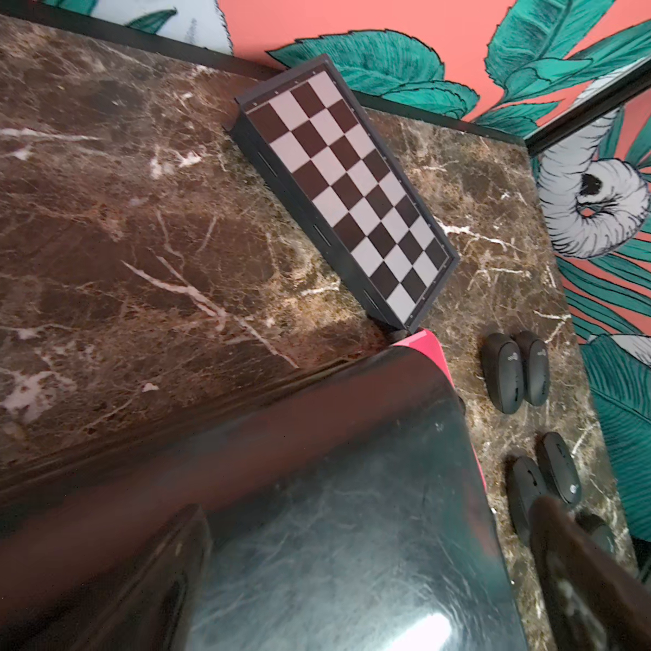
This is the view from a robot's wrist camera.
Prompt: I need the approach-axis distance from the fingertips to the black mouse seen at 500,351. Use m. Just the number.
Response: 0.320

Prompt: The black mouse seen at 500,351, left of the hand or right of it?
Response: right

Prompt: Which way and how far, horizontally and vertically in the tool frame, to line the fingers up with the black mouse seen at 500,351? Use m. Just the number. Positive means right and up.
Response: (0.166, -0.151)

